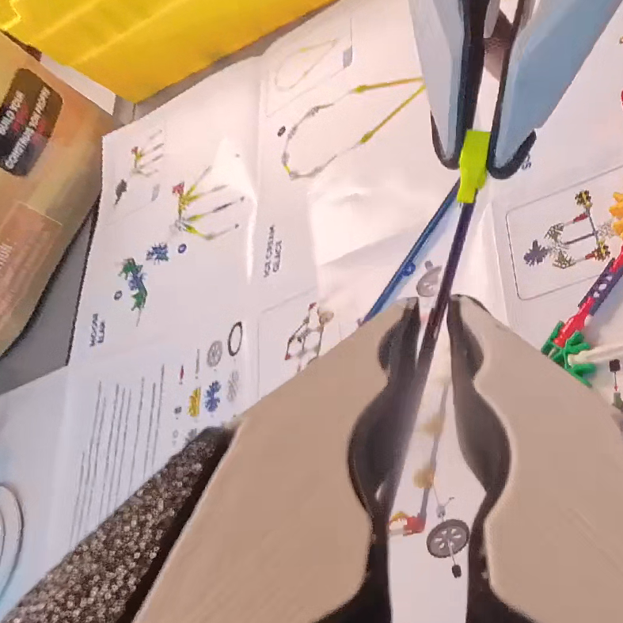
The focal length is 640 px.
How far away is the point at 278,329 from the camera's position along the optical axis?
33.5cm

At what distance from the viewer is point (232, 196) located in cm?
40.9

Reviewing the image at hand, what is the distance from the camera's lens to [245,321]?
1.165ft

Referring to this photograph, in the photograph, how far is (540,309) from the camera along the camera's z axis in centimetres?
23.9

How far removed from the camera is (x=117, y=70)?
51.5 centimetres

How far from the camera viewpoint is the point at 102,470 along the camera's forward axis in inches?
15.08

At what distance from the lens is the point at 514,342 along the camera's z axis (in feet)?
0.366

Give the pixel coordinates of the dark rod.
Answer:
[456,255]
